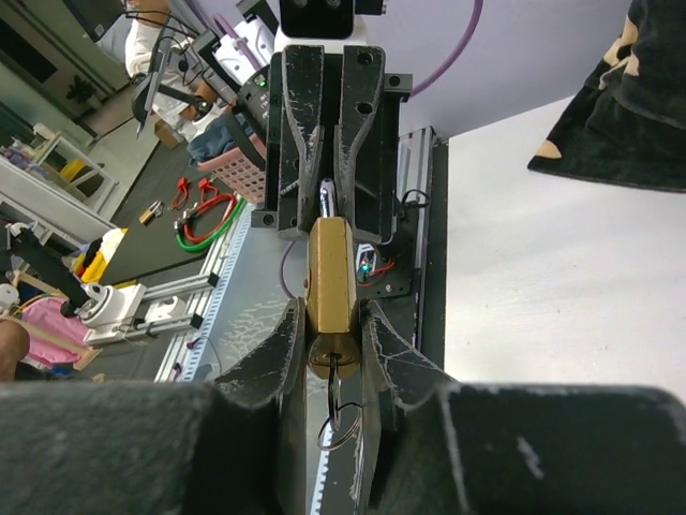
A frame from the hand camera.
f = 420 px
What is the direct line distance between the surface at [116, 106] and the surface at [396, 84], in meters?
Estimated: 6.541 meters.

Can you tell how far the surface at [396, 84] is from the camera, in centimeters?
About 21.2 centimeters.

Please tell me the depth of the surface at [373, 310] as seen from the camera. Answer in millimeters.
That's 128 millimeters.

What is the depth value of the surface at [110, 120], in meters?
Estimated at 5.627 meters.

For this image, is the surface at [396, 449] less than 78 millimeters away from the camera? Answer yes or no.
yes

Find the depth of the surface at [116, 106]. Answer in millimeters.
5624 millimeters.

